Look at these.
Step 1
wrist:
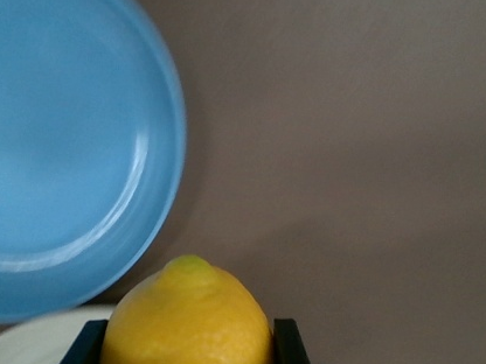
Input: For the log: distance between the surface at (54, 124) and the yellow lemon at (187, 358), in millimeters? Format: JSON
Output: {"result_mm": 169}
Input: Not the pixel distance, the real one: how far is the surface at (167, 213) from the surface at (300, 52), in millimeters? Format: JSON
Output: {"result_mm": 117}
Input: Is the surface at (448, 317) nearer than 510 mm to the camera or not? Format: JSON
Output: {"result": true}
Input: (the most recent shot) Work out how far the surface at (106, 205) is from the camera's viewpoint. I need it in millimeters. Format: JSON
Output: {"result_mm": 246}
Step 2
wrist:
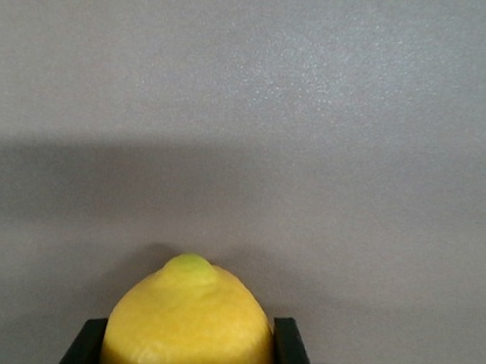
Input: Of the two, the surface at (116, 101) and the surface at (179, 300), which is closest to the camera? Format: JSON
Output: {"result": "surface at (179, 300)"}
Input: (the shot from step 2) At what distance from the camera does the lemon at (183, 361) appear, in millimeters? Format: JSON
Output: {"result_mm": 121}
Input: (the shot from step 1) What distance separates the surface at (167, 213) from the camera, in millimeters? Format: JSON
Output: {"result_mm": 237}
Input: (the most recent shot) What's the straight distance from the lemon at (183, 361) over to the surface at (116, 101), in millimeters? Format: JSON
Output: {"result_mm": 93}
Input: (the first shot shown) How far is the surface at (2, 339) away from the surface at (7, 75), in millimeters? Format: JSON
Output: {"result_mm": 139}
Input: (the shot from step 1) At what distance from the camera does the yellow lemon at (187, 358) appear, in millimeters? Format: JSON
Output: {"result_mm": 122}
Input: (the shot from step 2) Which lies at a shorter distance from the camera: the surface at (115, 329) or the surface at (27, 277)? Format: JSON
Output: {"result": "surface at (115, 329)"}
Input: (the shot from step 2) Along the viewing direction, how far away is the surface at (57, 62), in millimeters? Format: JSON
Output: {"result_mm": 159}
